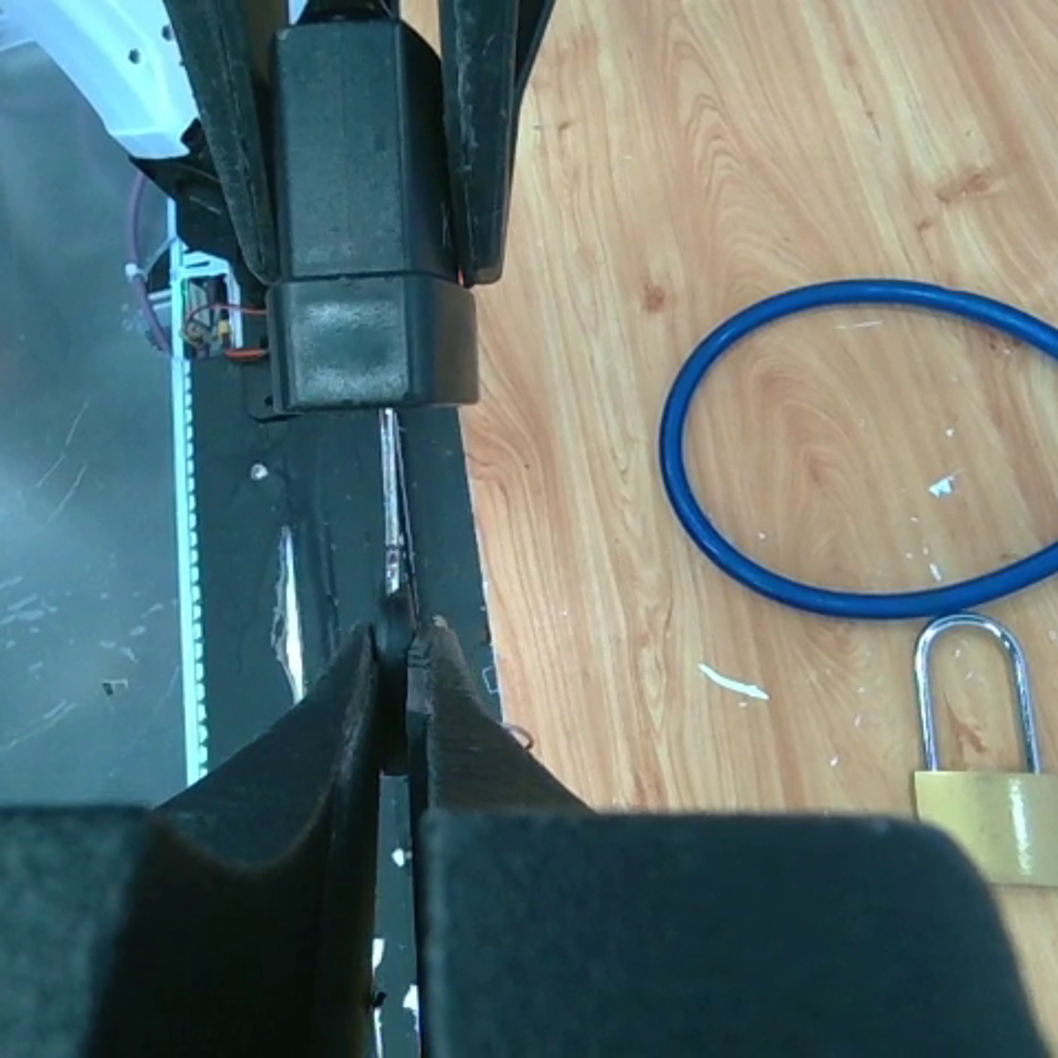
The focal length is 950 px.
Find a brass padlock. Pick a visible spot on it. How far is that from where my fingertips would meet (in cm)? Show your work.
Where the fingertips would meet: at (407, 648), depth ≈ 14.9 cm
Brass padlock: at (995, 810), depth ≈ 39.0 cm
Ahead = object depth − fingertip depth = 39.0 − 14.9 = 24.1 cm
Right of the fingertips ≈ 23.4 cm
Down from the fingertips ≈ 9.9 cm
Distance = √(ahead² + right² + down²) = √(24.1² + 23.4² + 9.9²) = 35.0 cm
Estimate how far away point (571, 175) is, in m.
0.550
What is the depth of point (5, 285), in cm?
62.5
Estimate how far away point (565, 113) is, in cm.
56.5
